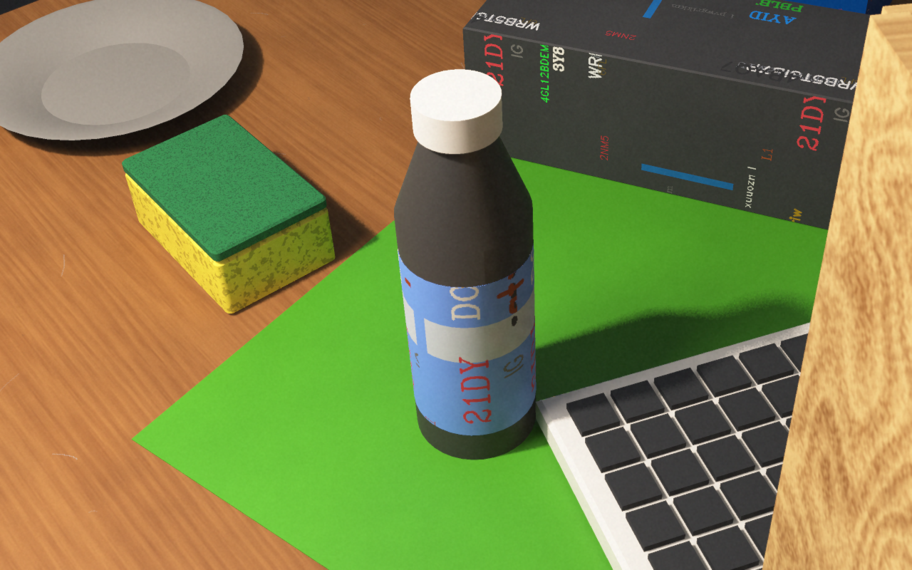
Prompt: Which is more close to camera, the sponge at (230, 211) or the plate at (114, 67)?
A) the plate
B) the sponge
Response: B) the sponge

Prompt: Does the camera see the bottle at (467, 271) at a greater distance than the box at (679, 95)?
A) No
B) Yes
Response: A) No

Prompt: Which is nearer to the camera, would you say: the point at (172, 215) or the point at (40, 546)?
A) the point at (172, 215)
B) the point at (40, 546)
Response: B) the point at (40, 546)

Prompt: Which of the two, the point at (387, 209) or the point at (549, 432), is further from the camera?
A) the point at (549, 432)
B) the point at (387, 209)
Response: B) the point at (387, 209)

